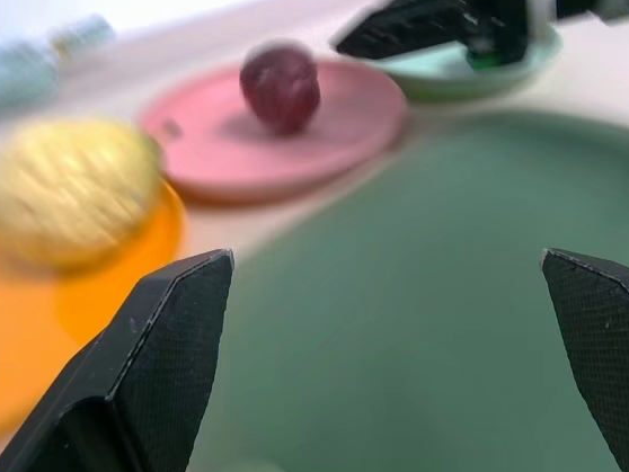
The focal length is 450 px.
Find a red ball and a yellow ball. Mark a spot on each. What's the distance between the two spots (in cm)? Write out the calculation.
Red ball: at (277, 80), depth ≈ 30.2 cm
Yellow ball: at (74, 185), depth ≈ 21.4 cm
Offset in the image plane ≈ 11.7 cm
Depth offset = 30.2 - 21.4 = 8.8 cm
Distance = √(offset in the image plane² + depth offset²) = √(11.7² + 8.8²) = 14.6 cm
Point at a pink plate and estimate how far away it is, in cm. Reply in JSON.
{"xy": [220, 153], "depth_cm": 32.1}
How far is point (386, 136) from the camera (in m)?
0.30
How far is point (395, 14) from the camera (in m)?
0.27
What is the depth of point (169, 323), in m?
0.07
